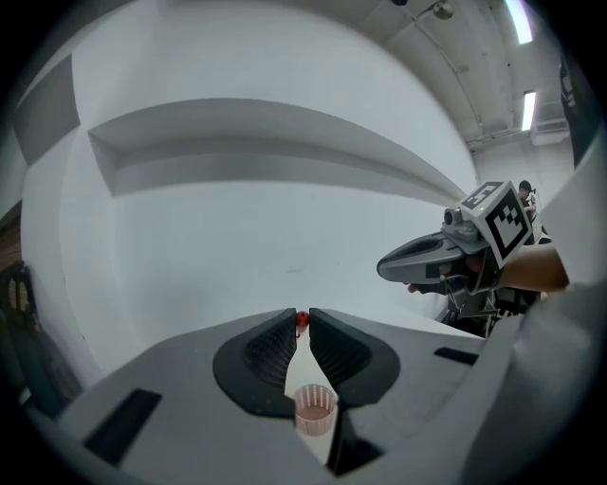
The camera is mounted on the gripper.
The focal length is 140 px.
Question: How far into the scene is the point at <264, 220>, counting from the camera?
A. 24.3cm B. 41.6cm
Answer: B

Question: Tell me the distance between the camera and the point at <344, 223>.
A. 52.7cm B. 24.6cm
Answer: A

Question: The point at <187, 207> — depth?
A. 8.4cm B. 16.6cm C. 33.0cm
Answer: C

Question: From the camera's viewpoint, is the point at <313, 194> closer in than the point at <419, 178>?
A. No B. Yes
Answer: B

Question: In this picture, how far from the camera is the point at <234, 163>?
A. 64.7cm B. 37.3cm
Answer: B

